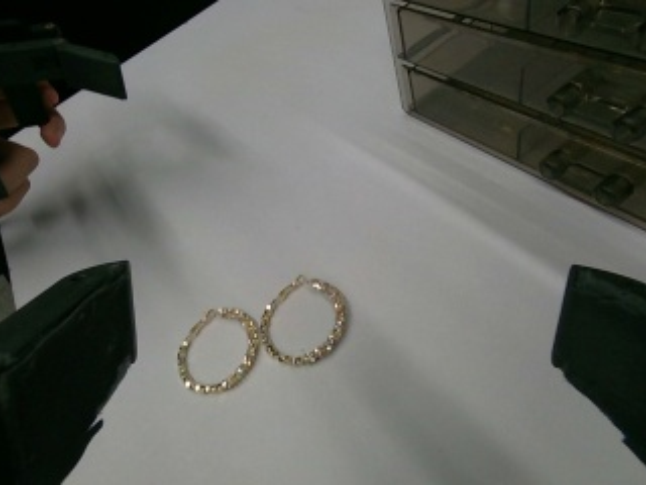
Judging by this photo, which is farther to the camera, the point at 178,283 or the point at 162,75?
the point at 162,75

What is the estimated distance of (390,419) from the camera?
172 millimetres

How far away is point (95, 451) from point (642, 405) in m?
0.218

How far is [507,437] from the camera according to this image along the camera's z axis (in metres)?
0.157

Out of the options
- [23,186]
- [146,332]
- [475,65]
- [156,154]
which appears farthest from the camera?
[156,154]

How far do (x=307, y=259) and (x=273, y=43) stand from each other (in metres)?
0.245

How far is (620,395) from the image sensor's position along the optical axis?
7.4 cm

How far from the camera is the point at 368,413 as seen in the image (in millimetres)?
176

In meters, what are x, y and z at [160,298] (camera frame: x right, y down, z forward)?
(-0.093, 0.032, 0.247)

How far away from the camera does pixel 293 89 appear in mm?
332

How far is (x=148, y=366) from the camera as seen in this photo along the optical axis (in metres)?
0.221

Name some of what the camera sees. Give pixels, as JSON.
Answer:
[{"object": "smoky transparent drawer box", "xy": [568, 91]}]

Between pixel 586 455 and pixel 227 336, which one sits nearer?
pixel 586 455

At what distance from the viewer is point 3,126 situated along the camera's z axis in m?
0.269

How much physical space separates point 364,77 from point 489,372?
0.222 m

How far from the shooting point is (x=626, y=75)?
0.154 meters

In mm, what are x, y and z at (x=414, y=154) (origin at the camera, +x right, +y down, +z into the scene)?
(52, -50, 253)

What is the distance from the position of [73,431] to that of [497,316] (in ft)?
0.534
